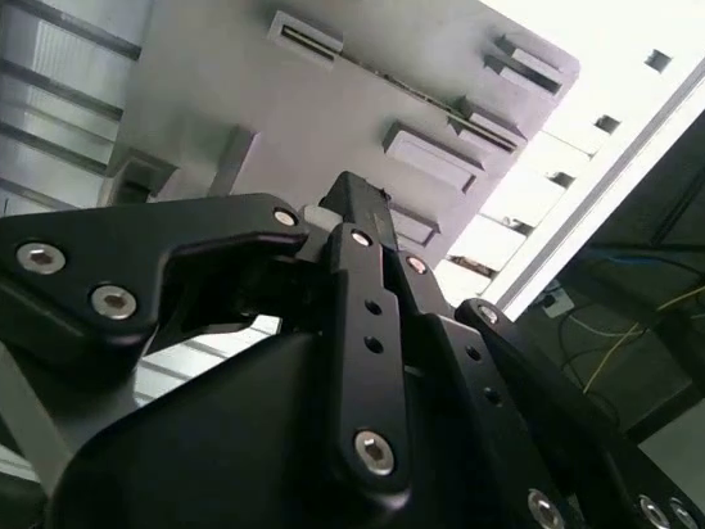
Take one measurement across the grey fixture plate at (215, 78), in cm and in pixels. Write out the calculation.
Real size ≈ 22.0 cm
Opposite edges: (148, 31), (534, 132)
Size in pixels = √((534 − 148)² + (132 − 31)²) = 399 px
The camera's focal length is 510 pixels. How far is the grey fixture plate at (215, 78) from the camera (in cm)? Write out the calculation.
Depth = focal length × real size ÷ size in pixels = 510 × 22.0 ÷ 399 = 28.1 cm
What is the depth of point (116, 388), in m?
0.074
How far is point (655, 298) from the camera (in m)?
1.363
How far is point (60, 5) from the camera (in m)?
0.268
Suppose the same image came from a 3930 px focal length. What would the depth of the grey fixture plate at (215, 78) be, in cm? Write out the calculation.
Depth = focal length × real size ÷ size in pixels = 3930 × 22.0 ÷ 399 = 216.7 cm
